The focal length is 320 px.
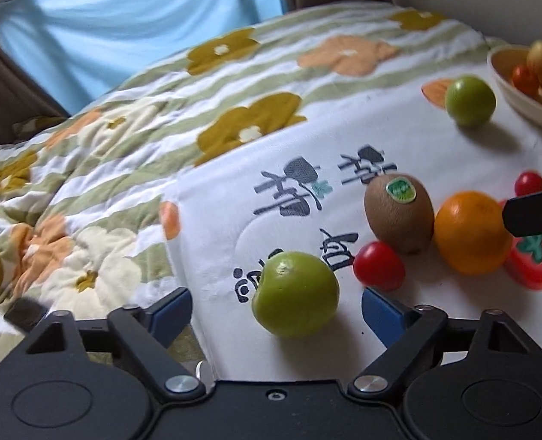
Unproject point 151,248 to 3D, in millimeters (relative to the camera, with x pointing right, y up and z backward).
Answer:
(-212, -50, -541)

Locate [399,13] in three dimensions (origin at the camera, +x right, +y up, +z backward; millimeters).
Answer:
(481, 778, -947)

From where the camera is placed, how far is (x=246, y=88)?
79.0 cm

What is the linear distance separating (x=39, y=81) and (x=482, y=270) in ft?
5.64

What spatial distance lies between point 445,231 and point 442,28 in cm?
97.2

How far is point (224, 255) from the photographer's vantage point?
10.01 inches

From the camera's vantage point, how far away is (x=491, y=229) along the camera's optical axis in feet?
0.53

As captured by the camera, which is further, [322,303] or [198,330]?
[198,330]

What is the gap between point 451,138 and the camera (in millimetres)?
274

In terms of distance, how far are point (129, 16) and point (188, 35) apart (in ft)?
1.00

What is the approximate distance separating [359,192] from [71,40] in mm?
1516

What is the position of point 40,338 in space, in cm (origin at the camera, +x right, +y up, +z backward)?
(-7.0, -3.6, -7.4)

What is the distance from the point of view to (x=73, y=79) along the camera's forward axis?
47.66 inches

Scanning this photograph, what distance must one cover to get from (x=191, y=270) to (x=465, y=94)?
299 mm

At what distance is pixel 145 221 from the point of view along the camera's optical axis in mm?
600

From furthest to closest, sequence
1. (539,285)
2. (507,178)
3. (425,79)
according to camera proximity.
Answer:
(425,79) > (507,178) > (539,285)

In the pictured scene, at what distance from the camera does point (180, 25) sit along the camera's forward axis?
1.26 m

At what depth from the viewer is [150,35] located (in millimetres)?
1235

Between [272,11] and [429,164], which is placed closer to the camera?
[429,164]

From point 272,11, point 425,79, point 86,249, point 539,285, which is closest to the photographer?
point 539,285

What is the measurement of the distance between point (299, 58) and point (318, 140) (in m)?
0.65

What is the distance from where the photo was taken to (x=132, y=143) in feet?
2.58

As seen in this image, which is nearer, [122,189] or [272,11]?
[122,189]
